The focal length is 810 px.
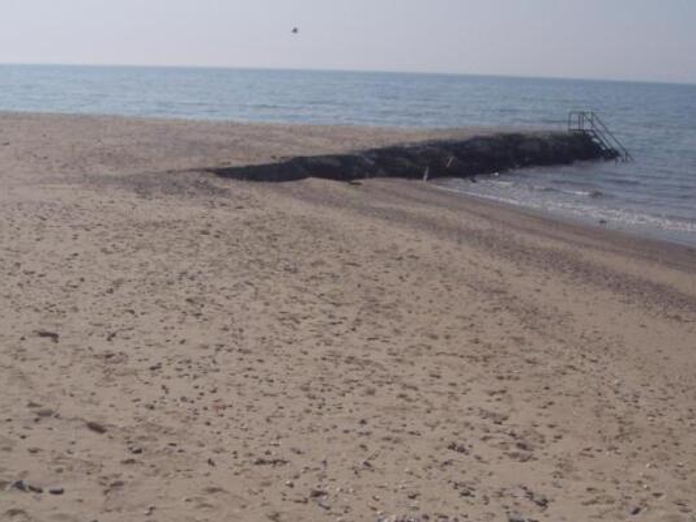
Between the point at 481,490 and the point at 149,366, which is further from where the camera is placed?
the point at 149,366

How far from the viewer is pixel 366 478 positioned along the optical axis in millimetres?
5550

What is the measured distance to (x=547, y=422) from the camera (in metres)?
6.97

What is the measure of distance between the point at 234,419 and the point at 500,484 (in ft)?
6.85

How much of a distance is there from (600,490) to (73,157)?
17688mm

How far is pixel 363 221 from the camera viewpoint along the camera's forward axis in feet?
50.7

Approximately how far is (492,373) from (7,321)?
4.75 meters

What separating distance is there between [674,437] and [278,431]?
3463mm

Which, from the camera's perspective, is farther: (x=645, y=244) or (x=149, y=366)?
(x=645, y=244)

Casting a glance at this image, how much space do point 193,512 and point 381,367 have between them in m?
3.23

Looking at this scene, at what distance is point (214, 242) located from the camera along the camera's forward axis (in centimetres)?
1192

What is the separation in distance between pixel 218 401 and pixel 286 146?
19540 mm

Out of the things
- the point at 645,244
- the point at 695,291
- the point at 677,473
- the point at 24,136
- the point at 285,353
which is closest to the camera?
the point at 677,473

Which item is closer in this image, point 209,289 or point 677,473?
point 677,473

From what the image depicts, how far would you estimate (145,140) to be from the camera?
25.9m

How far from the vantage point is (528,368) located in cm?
832

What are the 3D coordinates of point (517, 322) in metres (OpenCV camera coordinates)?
(2.10, 0.77, 9.90)

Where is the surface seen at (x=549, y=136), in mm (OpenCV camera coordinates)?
(9133, -5665, 36373)

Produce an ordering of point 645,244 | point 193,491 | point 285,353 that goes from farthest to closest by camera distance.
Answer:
1. point 645,244
2. point 285,353
3. point 193,491

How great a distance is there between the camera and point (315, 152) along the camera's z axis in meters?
24.5

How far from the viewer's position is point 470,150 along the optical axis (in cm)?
3033

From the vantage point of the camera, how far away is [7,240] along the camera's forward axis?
1068 centimetres

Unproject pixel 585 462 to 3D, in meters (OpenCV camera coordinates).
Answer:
(1.86, 1.58, 6.25)
